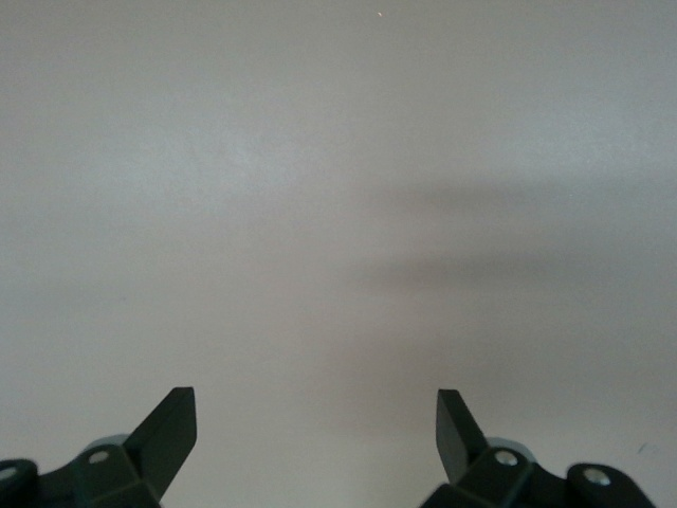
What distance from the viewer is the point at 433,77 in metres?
0.480

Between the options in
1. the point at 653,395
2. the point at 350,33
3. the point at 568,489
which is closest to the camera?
the point at 568,489

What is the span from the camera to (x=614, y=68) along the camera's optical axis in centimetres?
46.7

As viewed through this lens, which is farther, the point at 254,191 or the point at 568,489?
the point at 254,191

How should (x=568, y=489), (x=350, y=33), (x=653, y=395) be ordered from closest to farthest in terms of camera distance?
(x=568, y=489) → (x=350, y=33) → (x=653, y=395)

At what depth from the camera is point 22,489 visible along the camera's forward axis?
91 millimetres

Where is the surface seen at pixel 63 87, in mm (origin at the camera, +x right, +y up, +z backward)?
(-342, 212, -503)

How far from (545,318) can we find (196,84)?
528mm

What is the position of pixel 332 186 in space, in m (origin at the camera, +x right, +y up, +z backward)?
(-0.011, 0.090, -0.510)

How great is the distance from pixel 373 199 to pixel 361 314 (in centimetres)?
15.2

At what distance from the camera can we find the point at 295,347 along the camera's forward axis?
1.827 ft

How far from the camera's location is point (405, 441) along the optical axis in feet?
1.884

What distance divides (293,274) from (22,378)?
42.4cm

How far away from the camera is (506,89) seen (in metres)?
0.478

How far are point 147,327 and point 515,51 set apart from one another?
1.903ft

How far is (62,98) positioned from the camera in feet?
1.659

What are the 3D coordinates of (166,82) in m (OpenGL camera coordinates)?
(-0.212, 0.215, -0.495)

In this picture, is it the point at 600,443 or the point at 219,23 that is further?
the point at 600,443

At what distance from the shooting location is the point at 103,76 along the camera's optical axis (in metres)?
0.498

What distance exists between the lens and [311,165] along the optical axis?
19.91 inches

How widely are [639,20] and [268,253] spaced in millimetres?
505

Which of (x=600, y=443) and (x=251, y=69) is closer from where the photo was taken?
(x=251, y=69)

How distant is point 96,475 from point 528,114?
52.6cm
